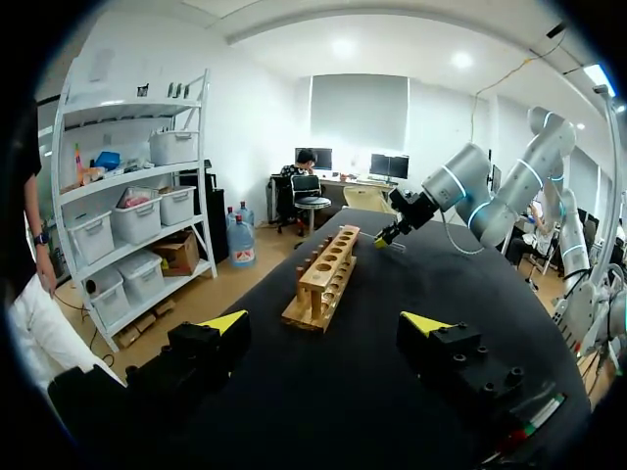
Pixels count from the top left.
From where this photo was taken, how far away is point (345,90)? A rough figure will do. 2.4 metres.
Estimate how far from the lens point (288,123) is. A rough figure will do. 2.9 metres.
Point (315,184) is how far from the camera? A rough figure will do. 2.2 metres.
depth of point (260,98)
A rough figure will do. 2.2 metres.
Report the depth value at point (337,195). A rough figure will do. 2.6 metres.
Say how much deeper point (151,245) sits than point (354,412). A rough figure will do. 1.0 metres.
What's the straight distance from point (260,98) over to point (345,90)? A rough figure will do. 1.2 metres.
